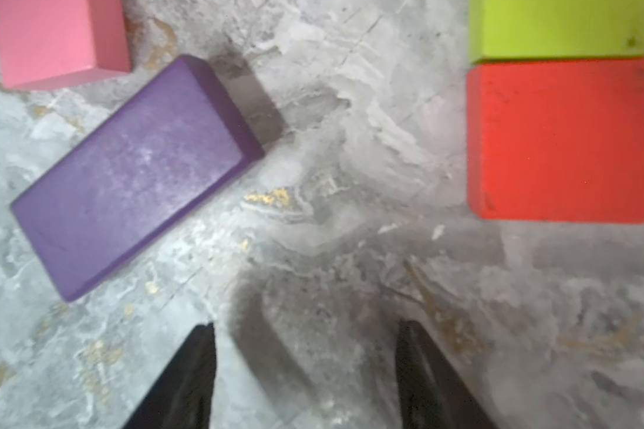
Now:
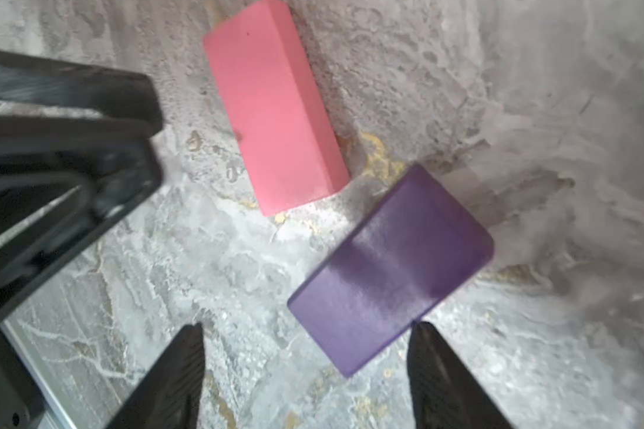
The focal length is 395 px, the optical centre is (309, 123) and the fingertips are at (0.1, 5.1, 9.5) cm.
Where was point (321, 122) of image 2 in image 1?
out of view
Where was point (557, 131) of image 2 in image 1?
[344, 48]
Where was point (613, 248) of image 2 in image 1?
[372, 176]
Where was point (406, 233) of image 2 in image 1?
[165, 123]
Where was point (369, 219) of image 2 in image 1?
[129, 104]
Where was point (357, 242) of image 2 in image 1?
[108, 129]
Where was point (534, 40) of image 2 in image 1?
out of view
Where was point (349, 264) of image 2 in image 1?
[93, 156]
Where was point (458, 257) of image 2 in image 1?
[216, 158]
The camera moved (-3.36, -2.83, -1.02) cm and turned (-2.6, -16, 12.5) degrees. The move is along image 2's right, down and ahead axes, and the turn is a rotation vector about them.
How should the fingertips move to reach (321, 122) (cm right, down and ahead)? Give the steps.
Match in image 1: out of view, so can't triangulate
Depth by eye ~ 12.3 cm
Right of the camera = (x - centre x) * depth / focal length = (321 - 309) * 12.3 / 395 = 0.4 cm
Down from the camera = (y - centre y) * depth / focal length = (122 - 123) * 12.3 / 395 = 0.0 cm
Offset = (right, down, depth) - fingertips = (0.4, 0.0, 12.3) - (0.1, 5.1, 9.5) = (0.3, -5.1, 2.8) cm
Between the fingers? no
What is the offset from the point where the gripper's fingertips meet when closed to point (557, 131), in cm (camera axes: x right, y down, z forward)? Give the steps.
Match in image 1: (344, 48)
Lens distortion: small
With the camera's turn undone = (344, 48) rotated by (2.6, 16, -12.5) degrees = (440, 5)
Parallax in y = 5 - 131 = -126 px
Pixels from centre = 5 - 123 = -118 px
Depth = (focal length * move down - pixels from centre * move ahead) / parallax = (395 * (-2.83) - (-118) * (-1.02)) / (-126) = (-1117.85 - 120.36) / (-126) = -1238.21 / (-126) = 9.8 cm
Right of the camera = (x - centre x) * depth / focal length = (557 - 309) * 9.8 / 395 = 6.2 cm
Down from the camera = (y - centre y) * depth / focal length = (131 - 123) * 9.8 / 395 = 0.2 cm
Offset = (right, down, depth) - fingertips = (6.2, 0.2, 9.8) - (0.1, 5.1, 9.5) = (6.1, -4.9, 0.3) cm
Between the fingers? no
